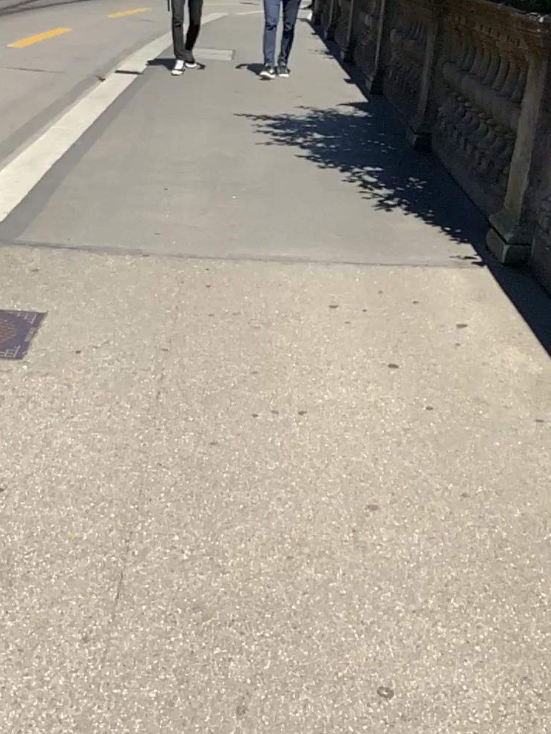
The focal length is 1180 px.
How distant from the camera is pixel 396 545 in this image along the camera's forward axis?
279cm

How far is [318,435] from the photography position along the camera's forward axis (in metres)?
3.36

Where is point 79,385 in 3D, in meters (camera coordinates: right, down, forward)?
(-0.60, 0.06, 3.60)

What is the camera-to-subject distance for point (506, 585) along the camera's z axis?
2645 millimetres

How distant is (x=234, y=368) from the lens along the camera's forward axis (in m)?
3.78

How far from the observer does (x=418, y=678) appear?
2282 millimetres

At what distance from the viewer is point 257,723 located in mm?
2119

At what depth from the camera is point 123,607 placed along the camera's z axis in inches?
97.1

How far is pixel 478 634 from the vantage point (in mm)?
2444

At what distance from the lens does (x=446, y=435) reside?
342 cm
